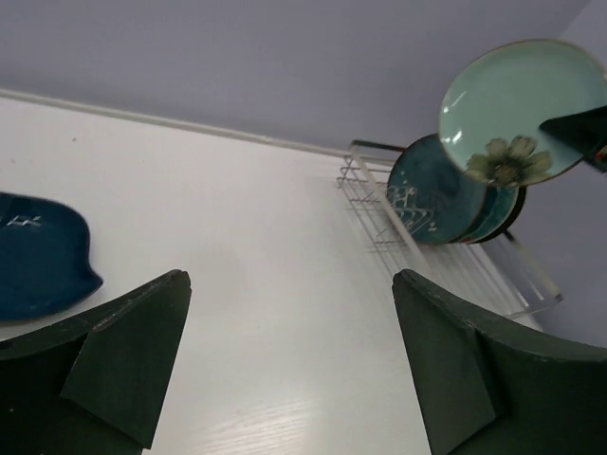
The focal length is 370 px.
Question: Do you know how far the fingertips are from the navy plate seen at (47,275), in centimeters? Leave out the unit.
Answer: 37

